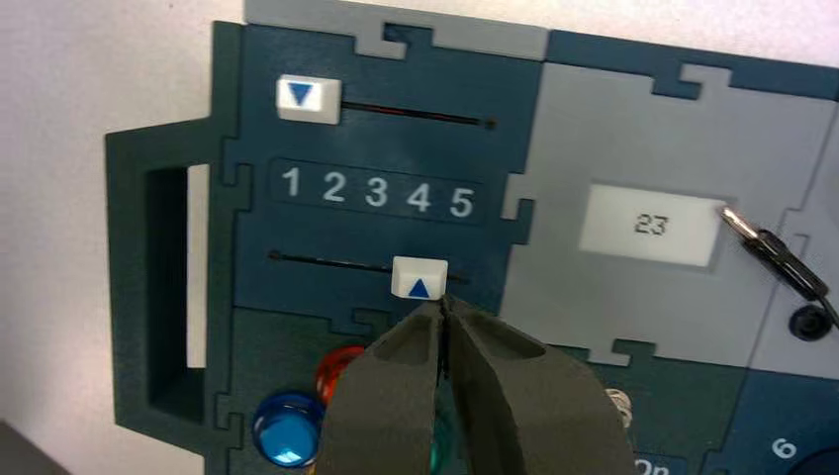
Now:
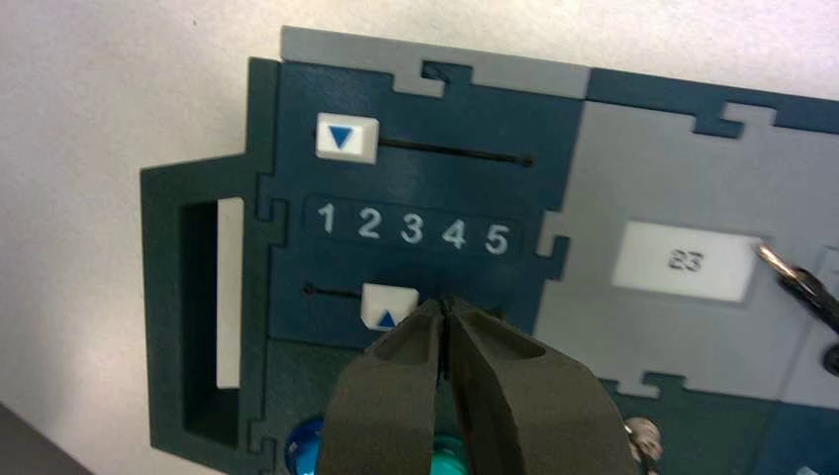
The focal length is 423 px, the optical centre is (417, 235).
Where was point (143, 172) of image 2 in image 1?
[108, 137]
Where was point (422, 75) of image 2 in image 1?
[384, 38]
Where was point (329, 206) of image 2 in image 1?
[294, 170]
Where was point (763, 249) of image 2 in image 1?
[727, 212]
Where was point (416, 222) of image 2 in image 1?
[380, 185]
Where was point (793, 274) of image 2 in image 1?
[758, 236]
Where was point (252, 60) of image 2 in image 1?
[216, 24]
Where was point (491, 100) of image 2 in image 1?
[452, 62]
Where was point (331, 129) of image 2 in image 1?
[292, 87]
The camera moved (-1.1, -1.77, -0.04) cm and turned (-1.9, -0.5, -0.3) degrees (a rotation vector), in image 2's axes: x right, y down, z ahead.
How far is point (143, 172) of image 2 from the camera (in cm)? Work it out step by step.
Match in image 1: (108, 137)
Lens distortion: small
With the camera's turn undone = (108, 137) rotated by (1.9, 0.5, 0.3) degrees = (112, 121)
Shift in y = 121 - 172 = -51 px
Pixels from centre = 121 - 235 = -114 px
Depth = (focal length * move down - pixels from centre * move ahead) / shift = (423 * (-1.77) - (-114) * (-0.04)) / (-51) = (-748.71 - 4.56) / (-51) = -753.27 / (-51) = 14.8 cm
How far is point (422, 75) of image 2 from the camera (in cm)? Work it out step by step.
Match in image 1: (384, 38)
Lens distortion: small
With the camera's turn undone = (384, 38) rotated by (1.9, 0.5, 0.3) degrees = (388, 21)
Shift in y = 21 - 75 = -54 px
Pixels from centre = 21 - 235 = -214 px
Depth = (focal length * move down - pixels from centre * move ahead) / shift = (423 * (-1.77) - (-214) * (-0.04)) / (-54) = (-748.71 - 8.56) / (-54) = -757.27 / (-54) = 14.0 cm
